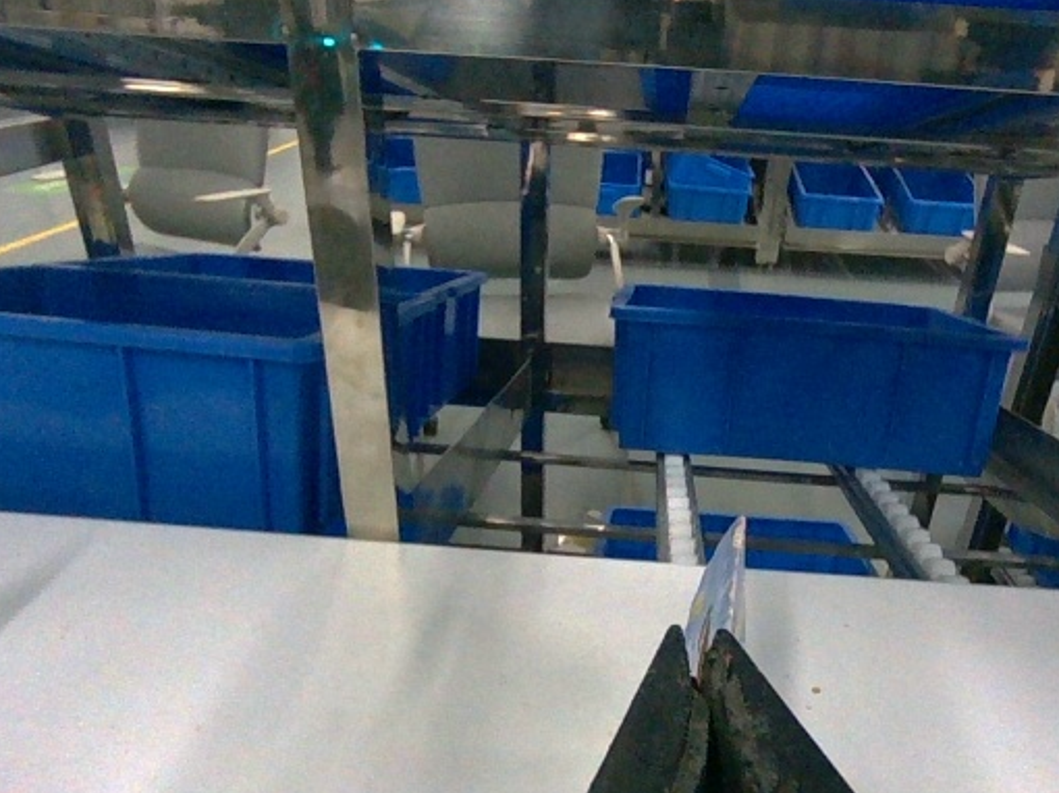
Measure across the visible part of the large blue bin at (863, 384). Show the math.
Actual size ≈ 45.0 cm
Edge pixels: (615, 365), (1000, 395)
Size in pixels = √((1000 − 615)² + (395 − 365)²) = 386 px
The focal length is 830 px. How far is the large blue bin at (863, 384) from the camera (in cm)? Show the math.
Depth = focal length × actual size / size in pixels = 830 × 45.0 / 386 = 96.8 cm
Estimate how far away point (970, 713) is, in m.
0.46
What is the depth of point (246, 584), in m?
0.53
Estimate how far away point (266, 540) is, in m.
0.56
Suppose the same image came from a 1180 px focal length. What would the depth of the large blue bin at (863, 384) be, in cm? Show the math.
Depth = focal length × actual size / size in pixels = 1180 × 45.0 / 386 = 137.6 cm
